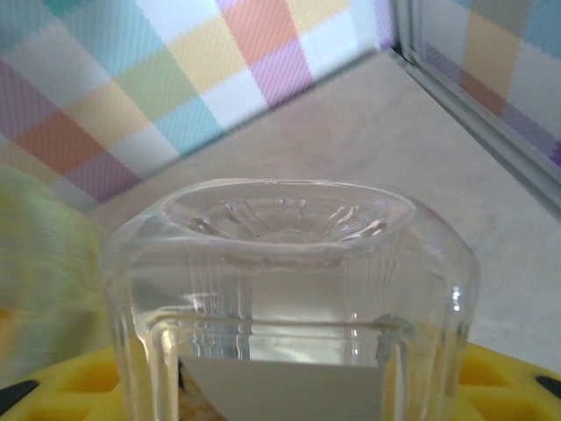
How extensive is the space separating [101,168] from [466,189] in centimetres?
54.5

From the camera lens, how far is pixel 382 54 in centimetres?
55.4

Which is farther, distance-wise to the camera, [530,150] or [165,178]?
[165,178]

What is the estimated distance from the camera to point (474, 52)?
0.454 meters

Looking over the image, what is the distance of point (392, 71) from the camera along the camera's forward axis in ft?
1.722

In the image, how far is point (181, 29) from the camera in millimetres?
459

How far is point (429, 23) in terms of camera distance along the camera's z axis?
0.515m

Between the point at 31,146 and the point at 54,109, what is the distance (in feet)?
0.256

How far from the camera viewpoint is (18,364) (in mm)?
124

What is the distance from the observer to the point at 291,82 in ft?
1.879

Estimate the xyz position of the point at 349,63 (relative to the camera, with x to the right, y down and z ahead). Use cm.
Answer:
(12.4, -25.1, 58.1)

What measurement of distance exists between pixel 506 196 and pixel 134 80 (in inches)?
19.53

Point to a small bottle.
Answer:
(289, 290)

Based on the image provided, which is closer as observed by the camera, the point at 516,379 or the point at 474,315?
the point at 516,379

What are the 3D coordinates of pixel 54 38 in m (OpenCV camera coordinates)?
(-0.272, -0.213, 0.418)

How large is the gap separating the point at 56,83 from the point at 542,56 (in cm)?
58.3

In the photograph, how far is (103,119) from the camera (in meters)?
0.514

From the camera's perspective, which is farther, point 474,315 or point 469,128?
point 469,128
